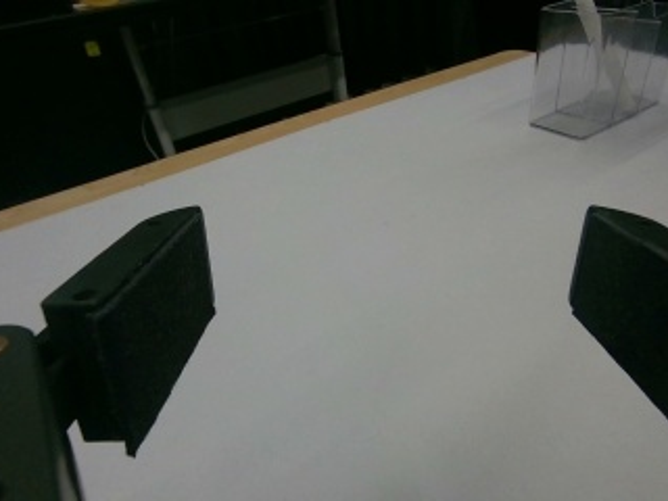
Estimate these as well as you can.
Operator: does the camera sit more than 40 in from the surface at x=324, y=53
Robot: yes
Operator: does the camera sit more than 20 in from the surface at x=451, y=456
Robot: no
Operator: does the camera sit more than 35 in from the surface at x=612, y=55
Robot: no
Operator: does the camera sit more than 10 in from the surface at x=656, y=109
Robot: yes
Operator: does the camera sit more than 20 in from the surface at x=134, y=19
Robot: yes
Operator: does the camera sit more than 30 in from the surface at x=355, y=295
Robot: no
